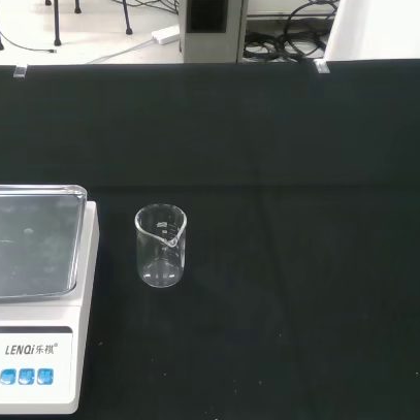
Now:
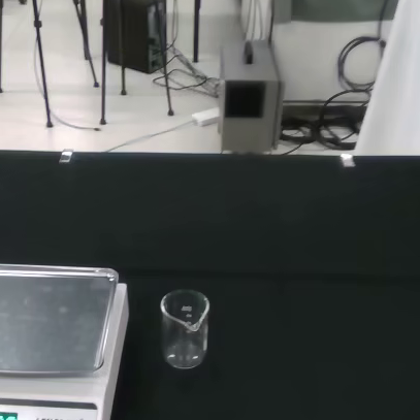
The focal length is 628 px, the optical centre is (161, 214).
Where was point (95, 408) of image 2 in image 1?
[70, 331]
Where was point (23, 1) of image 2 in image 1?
out of view
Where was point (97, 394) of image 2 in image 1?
[71, 317]
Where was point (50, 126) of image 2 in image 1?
[0, 49]
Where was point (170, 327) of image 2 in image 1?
[146, 245]
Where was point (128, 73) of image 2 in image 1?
out of view
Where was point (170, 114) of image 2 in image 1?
[129, 32]
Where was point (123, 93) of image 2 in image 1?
[77, 11]
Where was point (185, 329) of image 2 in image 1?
[161, 246]
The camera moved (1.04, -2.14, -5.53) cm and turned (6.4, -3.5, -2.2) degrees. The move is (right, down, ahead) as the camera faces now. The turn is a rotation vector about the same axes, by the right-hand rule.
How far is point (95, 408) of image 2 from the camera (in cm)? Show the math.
Match in image 1: (70, 331)
Lens distortion: small
With the camera's turn undone = (70, 331) rotated by (-6.4, 3.5, 2.2) degrees = (101, 401)
Disparity in y = 401 - 408 = -7 px, too small to triangulate
Depth: about 60.3 cm
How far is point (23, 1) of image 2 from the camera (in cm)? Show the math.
Match in image 1: out of view, so can't triangulate
Depth: about 416.5 cm
